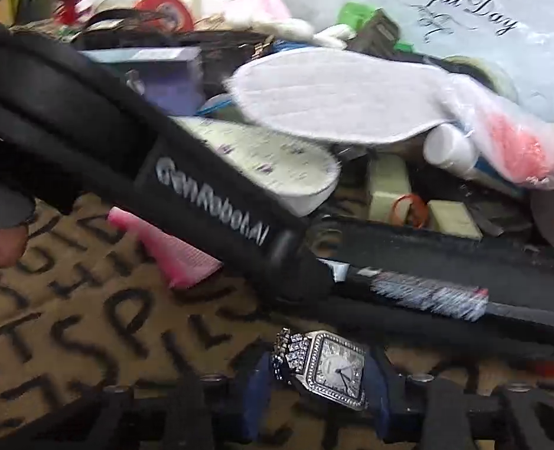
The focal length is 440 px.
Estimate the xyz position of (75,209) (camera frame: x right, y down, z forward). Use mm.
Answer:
(-126, -11, 256)

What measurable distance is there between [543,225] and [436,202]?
0.254 feet

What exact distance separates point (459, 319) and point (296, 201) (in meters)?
0.10

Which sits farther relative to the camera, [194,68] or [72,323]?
[194,68]

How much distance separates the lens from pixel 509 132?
0.23 meters

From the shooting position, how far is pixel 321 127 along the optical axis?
21.4cm

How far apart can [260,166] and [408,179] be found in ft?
0.33

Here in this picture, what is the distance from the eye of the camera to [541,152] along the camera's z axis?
22.4 centimetres

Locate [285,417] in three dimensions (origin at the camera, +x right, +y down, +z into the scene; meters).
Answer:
(0.002, 0.071, 0.152)

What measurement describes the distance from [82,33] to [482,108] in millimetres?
292

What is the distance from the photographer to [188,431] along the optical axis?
0.07 m

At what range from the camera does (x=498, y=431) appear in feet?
0.25

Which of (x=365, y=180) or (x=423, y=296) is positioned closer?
(x=423, y=296)

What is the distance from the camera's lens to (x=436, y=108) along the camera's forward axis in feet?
0.87

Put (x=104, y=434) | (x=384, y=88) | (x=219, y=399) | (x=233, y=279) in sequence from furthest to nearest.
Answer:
1. (x=384, y=88)
2. (x=233, y=279)
3. (x=219, y=399)
4. (x=104, y=434)

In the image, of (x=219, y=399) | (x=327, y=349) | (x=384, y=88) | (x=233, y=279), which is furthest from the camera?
(x=384, y=88)

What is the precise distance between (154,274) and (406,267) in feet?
0.39

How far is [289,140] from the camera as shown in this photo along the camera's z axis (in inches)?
9.91

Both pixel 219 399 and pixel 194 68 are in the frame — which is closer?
pixel 219 399

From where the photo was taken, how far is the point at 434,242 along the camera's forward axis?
0.586ft

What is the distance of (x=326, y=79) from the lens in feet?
0.77

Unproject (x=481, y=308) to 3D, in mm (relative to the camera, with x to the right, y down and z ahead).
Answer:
(78, 31, 153)

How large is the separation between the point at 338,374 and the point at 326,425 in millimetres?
38
